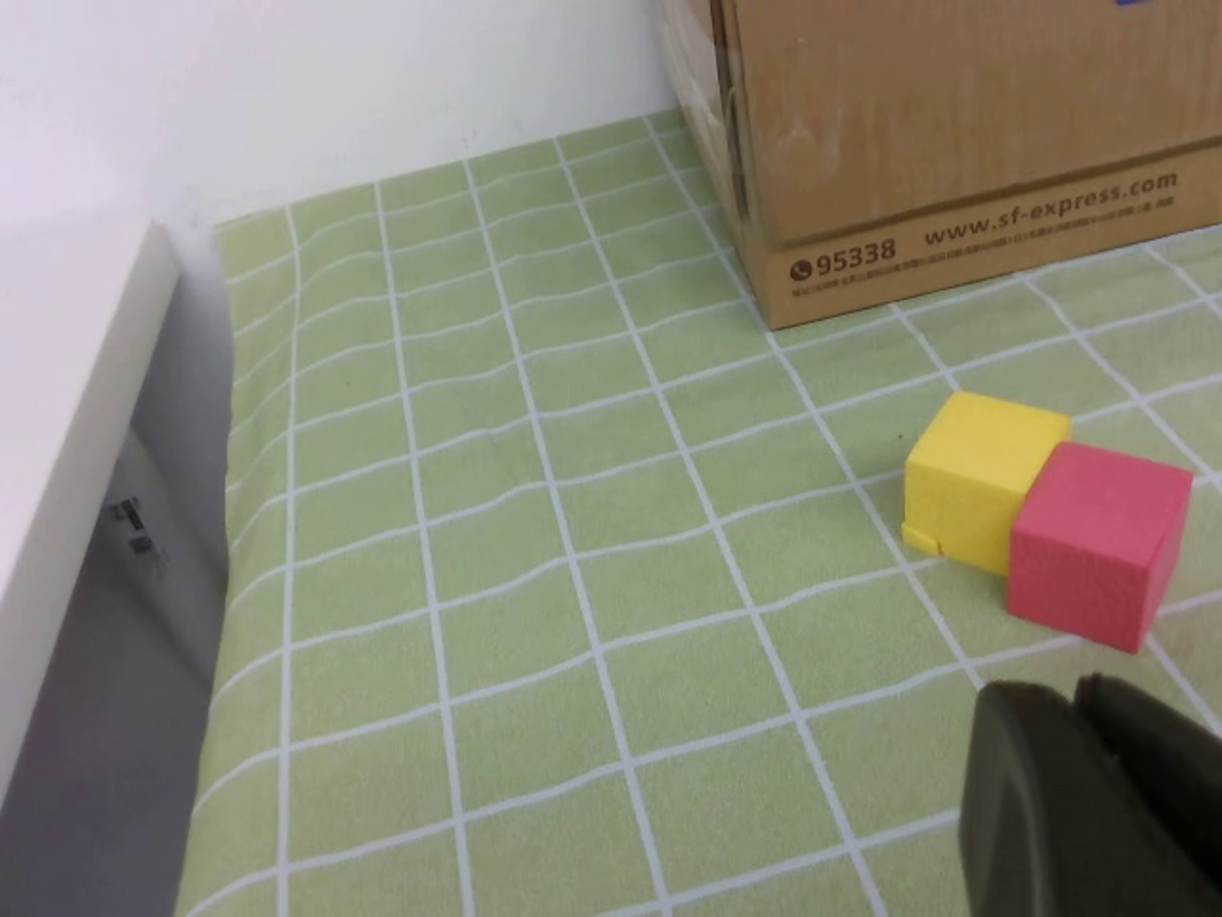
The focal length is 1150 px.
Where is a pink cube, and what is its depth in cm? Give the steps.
Location: (1096, 535)
Edge pixels: (1066, 631), (1123, 455)
Size in pixels = sqrt((1123 - 1066)^2 + (631 - 455)^2) = 185 px
Actual size: about 5.1 cm
Depth = focal length * actual size / size in pixels = 1150 * 5.1 / 185 = 31.7 cm
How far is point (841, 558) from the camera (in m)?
0.36
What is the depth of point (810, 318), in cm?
45.1
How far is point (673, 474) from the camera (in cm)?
40.3
